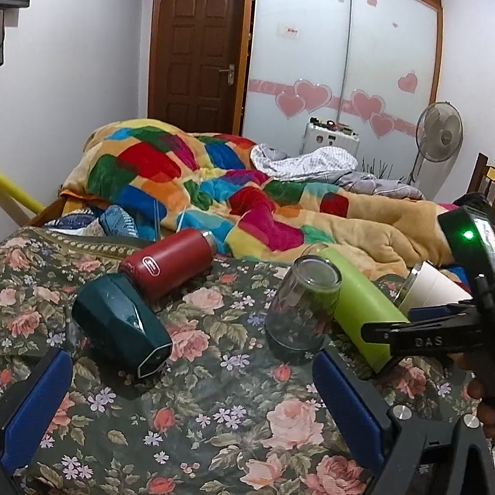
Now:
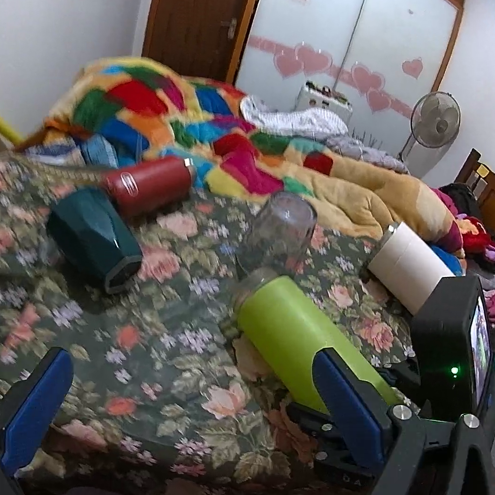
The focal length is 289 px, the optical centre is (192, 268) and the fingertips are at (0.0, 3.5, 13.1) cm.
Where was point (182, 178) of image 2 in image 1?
[203, 251]
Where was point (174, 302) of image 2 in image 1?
[206, 380]
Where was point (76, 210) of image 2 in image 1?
[101, 299]
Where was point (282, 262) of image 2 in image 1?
[310, 326]
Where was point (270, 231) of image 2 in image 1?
[297, 299]
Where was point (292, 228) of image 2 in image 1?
[318, 294]
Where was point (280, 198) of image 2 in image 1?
[303, 265]
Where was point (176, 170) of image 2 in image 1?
[196, 243]
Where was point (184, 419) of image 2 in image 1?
[223, 493]
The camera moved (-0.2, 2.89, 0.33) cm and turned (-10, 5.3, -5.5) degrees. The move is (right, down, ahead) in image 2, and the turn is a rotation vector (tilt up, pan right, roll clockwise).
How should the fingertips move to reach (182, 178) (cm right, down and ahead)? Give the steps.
Same point in image 1: (203, 251)
Lens distortion: too large to triangulate
Depth by eye ≈ 34.5 cm
Right of the camera ≈ -1.3 cm
Down from the camera ≈ -11.1 cm
From the fingertips = (right, down, depth) - fingertips = (-1.3, -11.1, 34.5) - (0.0, 3.5, 13.1) = (-1.3, -14.6, 21.4) cm
Is that point where the fingertips would close? no
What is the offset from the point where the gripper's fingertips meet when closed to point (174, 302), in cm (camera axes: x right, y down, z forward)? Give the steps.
Same point in image 1: (206, 380)
Lens distortion: too large to triangulate
Depth by eye ≈ 27.7 cm
Right of the camera = (x - centre x) × depth / focal length = (174 - 192) × 27.7 / 289 = -1.7 cm
Down from the camera = (y - centre y) × depth / focal length = (302 - 268) × 27.7 / 289 = 3.3 cm
From the fingertips = (right, down, depth) - fingertips = (-1.7, 3.3, 27.7) - (0.0, 3.5, 13.1) = (-1.7, -0.2, 14.6) cm
Is that point where the fingertips would close? no
